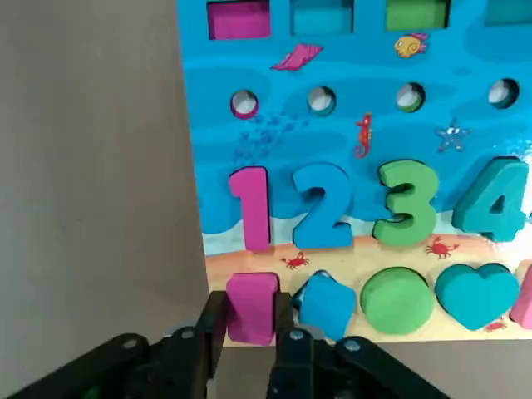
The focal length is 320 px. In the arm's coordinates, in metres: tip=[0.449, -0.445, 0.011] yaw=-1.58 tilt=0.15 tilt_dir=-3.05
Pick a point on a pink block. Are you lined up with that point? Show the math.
Pink block: pixel (250, 291)
Where the gripper would land: (250, 308)
Error right in the picture: about 0.000 m
Error up in the picture: about 0.010 m
Picture right, in the arm's axes = (cos(yaw), sin(yaw)) = (cos(-1.58), sin(-1.58)) = (-0.009, -1.000)
Picture up, in the arm's axes = (-sin(yaw), cos(yaw)) = (1.000, -0.009)
Move = error right * picture right + error up * picture up = 0.000 * (-0.009, -1.000) + 0.010 * (1.000, -0.009) = (0.010, 0.000) m
Goal = tip + move = (0.449, -0.445) + (0.010, 0.000) = (0.459, -0.445) m
Distance to move = sqrt(0.010^2 + 0.000^2) = 0.010 m
Lined up (within 0.02 m)? 0.010 < 0.02, so yes
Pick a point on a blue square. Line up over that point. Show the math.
Blue square: pixel (329, 302)
Where the gripper would land: (250, 308)
Error right in the picture: about 0.039 m
Error up in the picture: about -0.001 m
Picture right, in the arm's axes = (cos(yaw), sin(yaw)) = (cos(-1.58), sin(-1.58)) = (-0.009, -1.000)
Picture up, in the arm's axes = (-sin(yaw), cos(yaw)) = (1.000, -0.009)
Move = error right * picture right + error up * picture up = 0.039 * (-0.009, -1.000) + (-0.001) * (1.000, -0.009) = (-0.001, -0.039) m
Goal = tip + move = (0.449, -0.445) + (-0.001, -0.039) = (0.448, -0.484) m
Distance to move = sqrt((-0.001)^2 + (-0.039)^2) = 0.039 m
Already lined up (within 0.02 m)? 0.039 >= 0.02, so no
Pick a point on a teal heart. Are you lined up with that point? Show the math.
Teal heart: pixel (479, 295)
Where the gripper would land: (250, 308)
Error right in the picture: about 0.114 m
Error up in the picture: about 0.003 m
Picture right, in the arm's axes = (cos(yaw), sin(yaw)) = (cos(-1.58), sin(-1.58)) = (-0.009, -1.000)
Picture up, in the arm's axes = (-sin(yaw), cos(yaw)) = (1.000, -0.009)
Move = error right * picture right + error up * picture up = 0.114 * (-0.009, -1.000) + 0.003 * (1.000, -0.009) = (0.002, -0.114) m
Goal = tip + move = (0.449, -0.445) + (0.002, -0.114) = (0.451, -0.559) m
Distance to move = sqrt(0.002^2 + (-0.114)^2) = 0.114 m
Lined up (within 0.02 m)? 0.114 >= 0.02, so no
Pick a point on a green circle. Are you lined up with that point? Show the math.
Green circle: pixel (396, 297)
Where the gripper would land: (250, 308)
Error right in the picture: about 0.072 m
Error up in the picture: about 0.003 m
Picture right, in the arm's axes = (cos(yaw), sin(yaw)) = (cos(-1.58), sin(-1.58)) = (-0.009, -1.000)
Picture up, in the arm's axes = (-sin(yaw), cos(yaw)) = (1.000, -0.009)
Move = error right * picture right + error up * picture up = 0.072 * (-0.009, -1.000) + 0.003 * (1.000, -0.009) = (0.002, -0.072) m
Goal = tip + move = (0.449, -0.445) + (0.002, -0.072) = (0.451, -0.517) m
Distance to move = sqrt(0.002^2 + (-0.072)^2) = 0.072 m
Lined up (within 0.02 m)? 0.072 >= 0.02, so no
